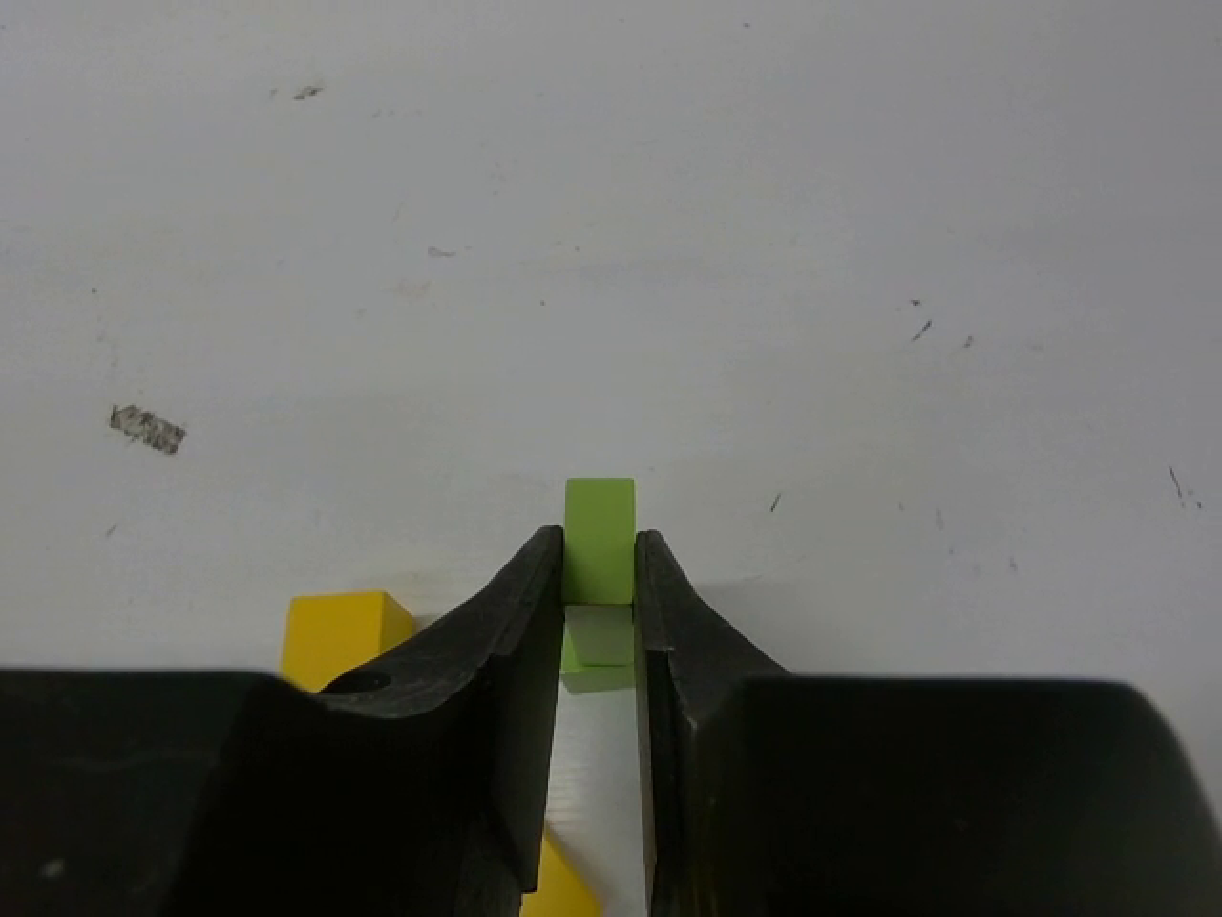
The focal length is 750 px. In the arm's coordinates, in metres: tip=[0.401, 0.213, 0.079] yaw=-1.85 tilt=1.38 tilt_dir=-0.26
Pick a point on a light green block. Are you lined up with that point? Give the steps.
Light green block: pixel (602, 507)
Where the gripper would land if it went straight down: (598, 549)
Gap right in the image ≈ 0.003 m
Gap up in the image ≈ 0.002 m
Image right, in the arm's axes = (cos(yaw), sin(yaw)) = (cos(-1.85), sin(-1.85)) = (-0.276, -0.961)
Image up, in the arm's axes = (-sin(yaw), cos(yaw)) = (0.961, -0.276)
Move = gap right × image right + gap up × image up = 0.003 × (-0.276, -0.961) + 0.002 × (0.961, -0.276) = (0.001, -0.003) m
Target = tip + move = (0.401, 0.213) + (0.001, -0.003) = (0.402, 0.210) m
Length of the move = √(0.001² + (-0.003)²) = 0.003 m
Lined up (within 0.02 m)? 0.003 < 0.02, so yes
